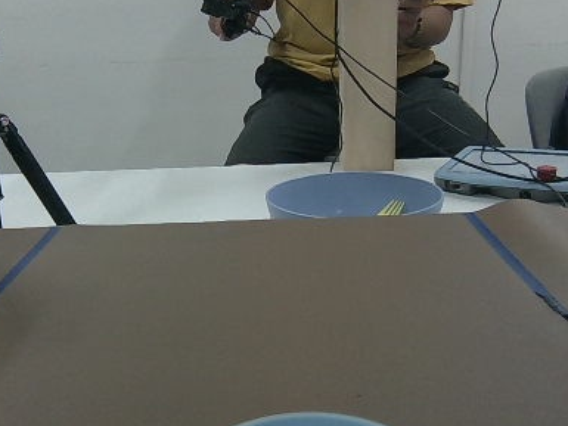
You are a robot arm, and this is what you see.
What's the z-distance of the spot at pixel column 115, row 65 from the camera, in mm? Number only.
2448
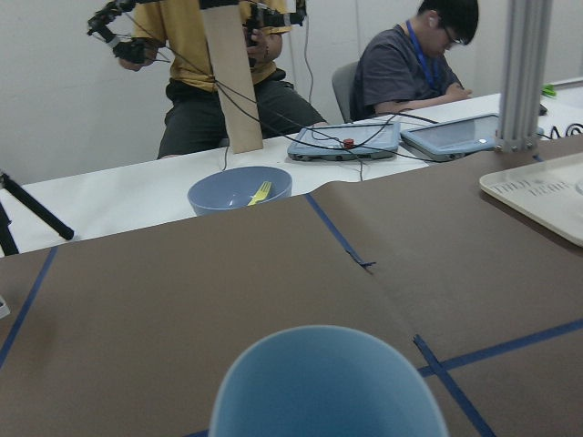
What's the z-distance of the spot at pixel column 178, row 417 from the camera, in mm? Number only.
350
